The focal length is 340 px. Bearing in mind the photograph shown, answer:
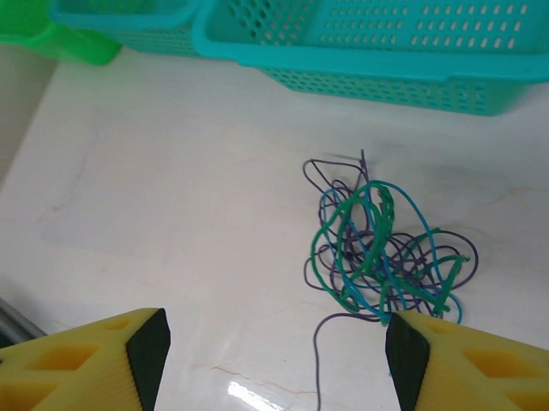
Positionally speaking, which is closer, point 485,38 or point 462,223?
point 462,223

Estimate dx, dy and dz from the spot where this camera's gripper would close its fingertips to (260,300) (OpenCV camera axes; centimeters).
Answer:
(-1.2, 4.7, 19.4)

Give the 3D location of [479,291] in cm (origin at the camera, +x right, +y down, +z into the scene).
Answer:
(13.5, 5.6, 21.9)

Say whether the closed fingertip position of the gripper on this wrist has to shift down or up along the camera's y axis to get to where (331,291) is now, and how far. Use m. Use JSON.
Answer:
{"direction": "down", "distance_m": 0.033}

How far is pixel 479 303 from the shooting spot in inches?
8.55

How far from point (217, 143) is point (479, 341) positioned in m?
0.323

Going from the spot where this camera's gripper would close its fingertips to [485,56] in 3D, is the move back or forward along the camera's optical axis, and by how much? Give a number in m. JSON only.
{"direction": "forward", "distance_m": 0.063}

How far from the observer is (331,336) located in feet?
0.831

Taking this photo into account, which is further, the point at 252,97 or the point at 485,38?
the point at 252,97

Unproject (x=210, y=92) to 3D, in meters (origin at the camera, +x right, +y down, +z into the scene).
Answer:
(-0.072, -0.131, 0.390)

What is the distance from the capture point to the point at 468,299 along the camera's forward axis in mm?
220

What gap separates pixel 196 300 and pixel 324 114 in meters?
0.212

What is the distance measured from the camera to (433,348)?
0.070 meters

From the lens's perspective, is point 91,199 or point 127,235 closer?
point 127,235

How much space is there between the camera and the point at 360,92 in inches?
10.75

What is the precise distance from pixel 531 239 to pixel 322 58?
0.577 ft

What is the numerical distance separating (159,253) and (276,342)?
0.160 metres

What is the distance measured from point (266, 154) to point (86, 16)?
0.247m

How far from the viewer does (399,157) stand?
10.56 inches

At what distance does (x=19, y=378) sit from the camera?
59 millimetres

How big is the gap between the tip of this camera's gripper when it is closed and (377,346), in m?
0.174

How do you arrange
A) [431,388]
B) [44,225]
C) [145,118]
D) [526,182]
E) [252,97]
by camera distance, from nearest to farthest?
[431,388] < [526,182] < [252,97] < [145,118] < [44,225]

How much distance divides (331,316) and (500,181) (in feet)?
0.505

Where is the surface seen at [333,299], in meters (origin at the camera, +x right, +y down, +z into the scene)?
(0.047, 0.073, 0.261)

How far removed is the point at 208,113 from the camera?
0.382 metres

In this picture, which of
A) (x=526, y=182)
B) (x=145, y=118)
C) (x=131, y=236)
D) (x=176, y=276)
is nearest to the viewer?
(x=526, y=182)

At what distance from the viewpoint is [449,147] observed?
25.3 cm
